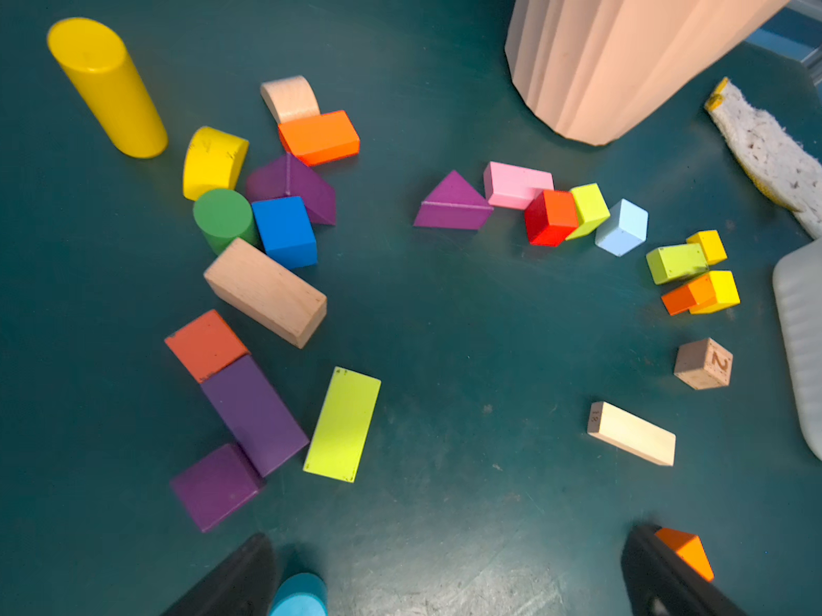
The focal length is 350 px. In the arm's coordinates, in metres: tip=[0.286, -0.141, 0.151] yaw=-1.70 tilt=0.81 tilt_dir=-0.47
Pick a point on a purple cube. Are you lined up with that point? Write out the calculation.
Purple cube: pixel (214, 487)
Going straight down, the gripper lands at: (372, 487)
Error right in the picture ≈ -0.081 m
Error up in the picture ≈ 0.005 m
Picture right, in the arm's axes = (cos(yaw), sin(yaw)) = (cos(-1.70), sin(-1.70)) = (-0.129, -0.992)
Picture up, in the arm's axes = (-sin(yaw), cos(yaw)) = (0.992, -0.129)
Move = error right × picture right + error up × picture up = -0.081 × (-0.129, -0.992) + 0.005 × (0.992, -0.129) = (0.015, 0.080) m
Target = tip + move = (0.286, -0.141) + (0.015, 0.080) = (0.301, -0.061) m
Length of the move = √(0.015² + 0.080²) = 0.081 m
Lined up (within 0.02 m)? 0.081 ≥ 0.02, so no
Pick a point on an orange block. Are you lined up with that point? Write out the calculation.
Orange block: pixel (319, 140)
Going straight down, the gripper lands at: (372, 487)
Error right in the picture ≈ -0.052 m
Error up in the picture ≈ 0.217 m
Picture right, in the arm's axes = (cos(yaw), sin(yaw)) = (cos(-1.70), sin(-1.70)) = (-0.129, -0.992)
Picture up, in the arm's axes = (-sin(yaw), cos(yaw)) = (0.992, -0.129)
Move = error right × picture right + error up × picture up = -0.052 × (-0.129, -0.992) + 0.217 × (0.992, -0.129) = (0.222, 0.024) m
Target = tip + move = (0.286, -0.141) + (0.222, 0.024) = (0.508, -0.117) m
Length of the move = √(0.222² + 0.024²) = 0.223 m
Lined up (within 0.02 m)? 0.223 ≥ 0.02, so no
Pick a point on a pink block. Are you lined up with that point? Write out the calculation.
Pink block: pixel (514, 183)
Going straight down, the gripper lands at: (372, 487)
Error right in the picture ≈ 0.100 m
Error up in the picture ≈ 0.219 m
Picture right, in the arm's axes = (cos(yaw), sin(yaw)) = (cos(-1.70), sin(-1.70)) = (-0.129, -0.992)
Picture up, in the arm's axes = (-sin(yaw), cos(yaw)) = (0.992, -0.129)
Move = error right × picture right + error up × picture up = 0.100 × (-0.129, -0.992) + 0.219 × (0.992, -0.129) = (0.204, -0.127) m
Target = tip + move = (0.286, -0.141) + (0.204, -0.127) = (0.490, -0.268) m
Length of the move = √(0.204² + (-0.127)²) = 0.240 m
Lined up (within 0.02 m)? 0.240 ≥ 0.02, so no
